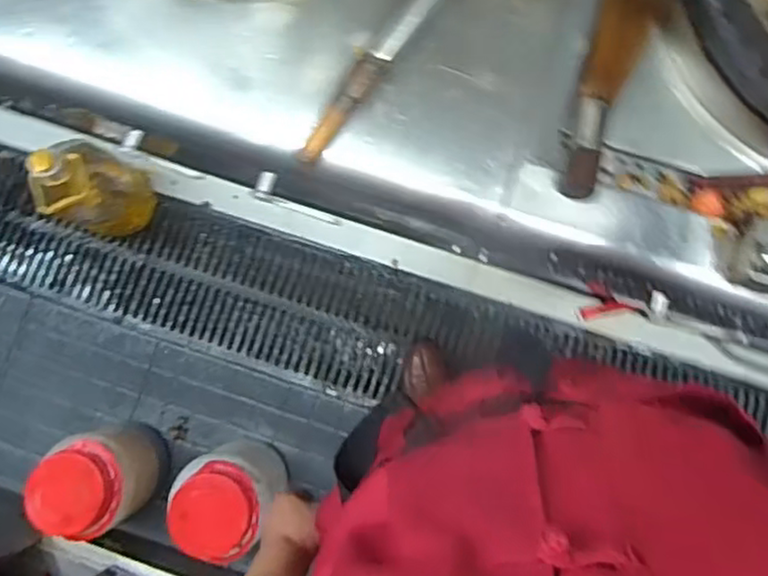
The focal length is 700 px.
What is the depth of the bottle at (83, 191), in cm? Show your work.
Endpoints: (25, 163), (156, 210)
True size: about 27.4 cm
Apparent size = sqrt((156 - 25)^2 + (210 - 163)^2) = 139 px
Depth = focal length * true size / apparent size = 700 * 27.4 / 139 = 138.0 cm
